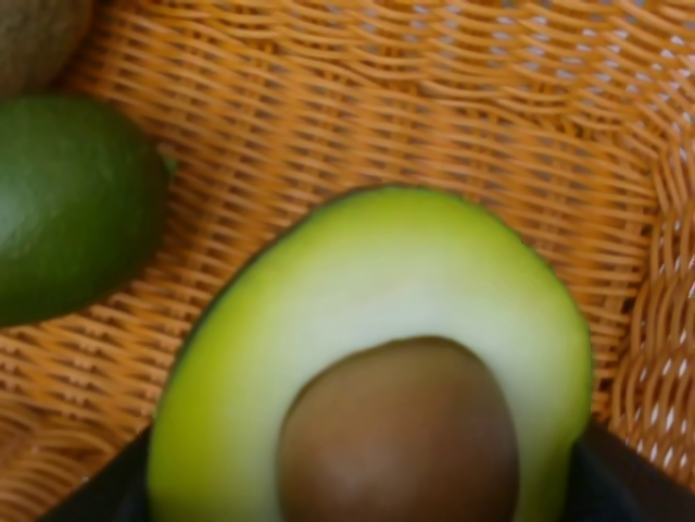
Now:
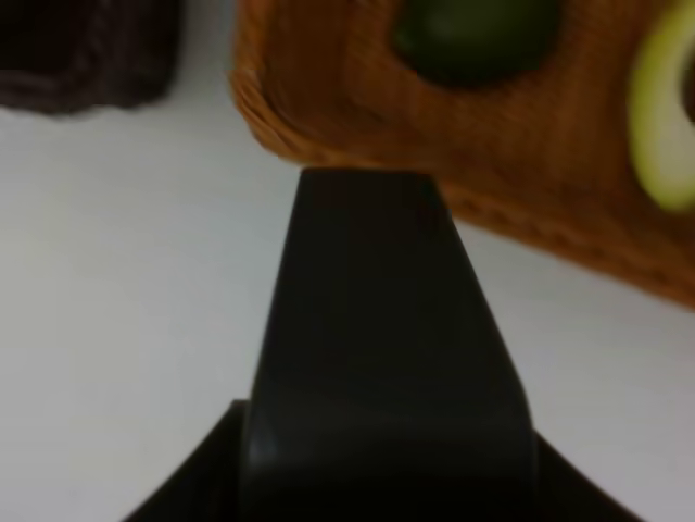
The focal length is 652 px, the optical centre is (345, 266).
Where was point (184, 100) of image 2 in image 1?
out of view
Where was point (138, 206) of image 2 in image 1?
out of view
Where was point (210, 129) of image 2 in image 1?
out of view
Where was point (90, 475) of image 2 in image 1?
out of view
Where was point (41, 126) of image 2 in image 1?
out of view
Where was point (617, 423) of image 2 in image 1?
out of view
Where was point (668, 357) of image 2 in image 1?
out of view
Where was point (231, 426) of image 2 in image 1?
on the gripper
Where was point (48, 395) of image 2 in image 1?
out of view
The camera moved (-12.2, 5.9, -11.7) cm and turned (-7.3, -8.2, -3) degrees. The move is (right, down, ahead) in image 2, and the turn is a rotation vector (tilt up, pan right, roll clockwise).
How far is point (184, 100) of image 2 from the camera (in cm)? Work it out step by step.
Match in image 1: out of view, so can't triangulate
Depth by eye: about 35.8 cm
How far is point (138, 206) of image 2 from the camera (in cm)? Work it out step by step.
Match in image 1: out of view, so can't triangulate
Depth by eye: about 36.4 cm
